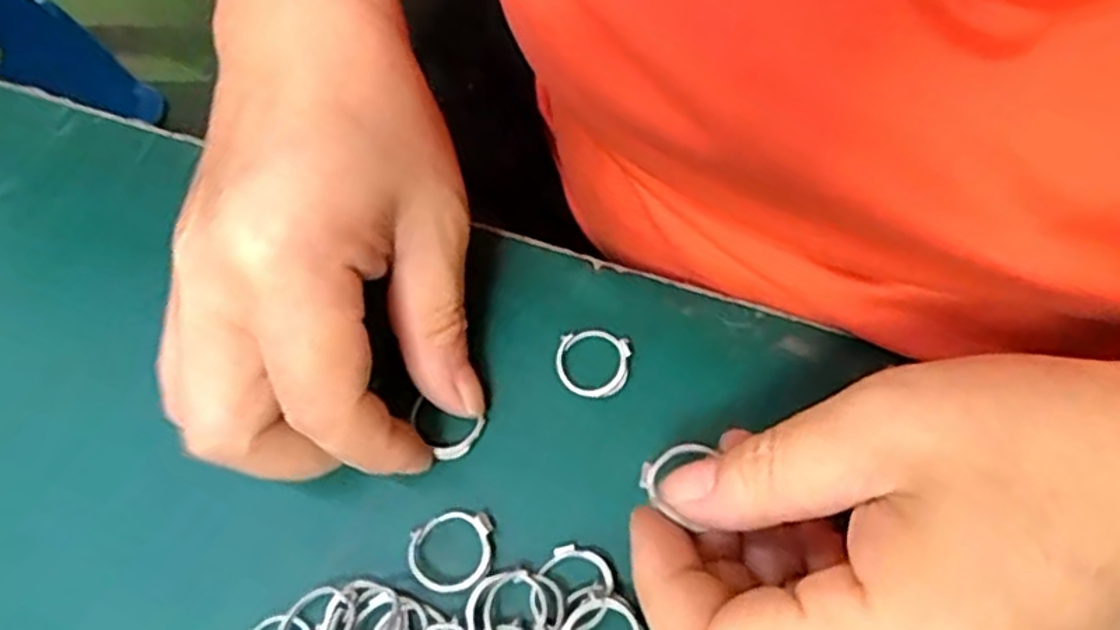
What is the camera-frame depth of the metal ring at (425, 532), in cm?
22.0
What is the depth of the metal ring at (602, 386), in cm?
24.2
